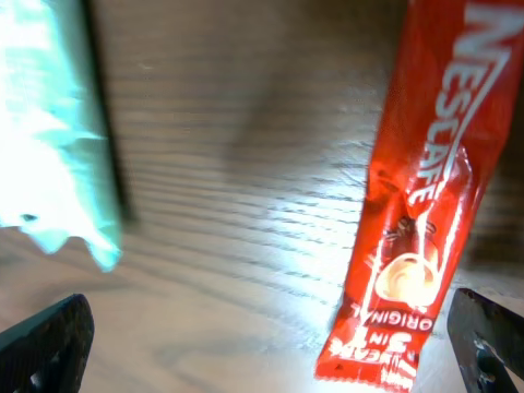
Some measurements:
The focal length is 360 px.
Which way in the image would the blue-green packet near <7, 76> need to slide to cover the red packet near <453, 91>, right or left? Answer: right
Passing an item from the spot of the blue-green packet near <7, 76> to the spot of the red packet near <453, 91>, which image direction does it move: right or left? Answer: right
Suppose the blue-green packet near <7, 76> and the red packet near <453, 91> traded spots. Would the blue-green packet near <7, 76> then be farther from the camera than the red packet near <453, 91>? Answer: no
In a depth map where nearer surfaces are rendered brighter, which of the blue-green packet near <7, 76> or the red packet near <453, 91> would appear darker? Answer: the blue-green packet
